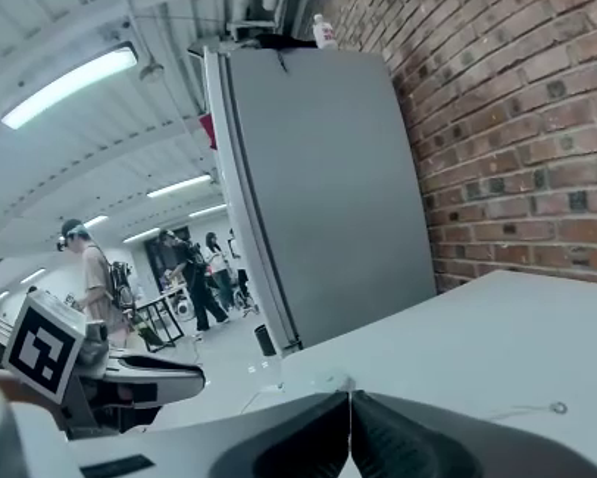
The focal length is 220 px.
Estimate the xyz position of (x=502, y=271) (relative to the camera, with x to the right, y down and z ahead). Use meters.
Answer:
(0.528, 0.063, 0.426)

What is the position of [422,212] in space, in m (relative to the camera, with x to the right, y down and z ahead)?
(0.387, -0.097, 0.640)

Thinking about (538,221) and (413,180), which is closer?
(538,221)

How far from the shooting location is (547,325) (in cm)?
17.6

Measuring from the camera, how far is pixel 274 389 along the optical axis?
1415 millimetres

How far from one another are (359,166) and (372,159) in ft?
0.169

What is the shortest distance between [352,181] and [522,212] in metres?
0.444

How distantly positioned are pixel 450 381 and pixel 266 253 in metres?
0.463

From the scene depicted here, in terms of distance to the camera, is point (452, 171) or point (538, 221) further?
point (452, 171)

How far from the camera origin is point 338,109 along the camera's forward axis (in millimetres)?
602

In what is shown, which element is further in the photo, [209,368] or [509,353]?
[209,368]

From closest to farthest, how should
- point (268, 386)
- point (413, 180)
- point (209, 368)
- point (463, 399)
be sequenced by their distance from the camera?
point (463, 399) → point (413, 180) → point (268, 386) → point (209, 368)

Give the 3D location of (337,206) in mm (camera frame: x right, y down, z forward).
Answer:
(101, -87, 589)

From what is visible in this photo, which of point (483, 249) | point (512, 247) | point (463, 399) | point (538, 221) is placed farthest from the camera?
point (483, 249)

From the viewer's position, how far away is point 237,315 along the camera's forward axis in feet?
11.744

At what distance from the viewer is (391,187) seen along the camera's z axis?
621 millimetres

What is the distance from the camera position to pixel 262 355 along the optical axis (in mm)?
2039

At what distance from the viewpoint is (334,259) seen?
581mm

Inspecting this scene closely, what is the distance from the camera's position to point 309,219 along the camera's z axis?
57.3 centimetres

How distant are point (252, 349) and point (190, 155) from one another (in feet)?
10.673

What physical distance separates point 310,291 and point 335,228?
17.9cm

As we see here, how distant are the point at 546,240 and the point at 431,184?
1.331ft

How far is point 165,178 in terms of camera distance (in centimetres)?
383.1
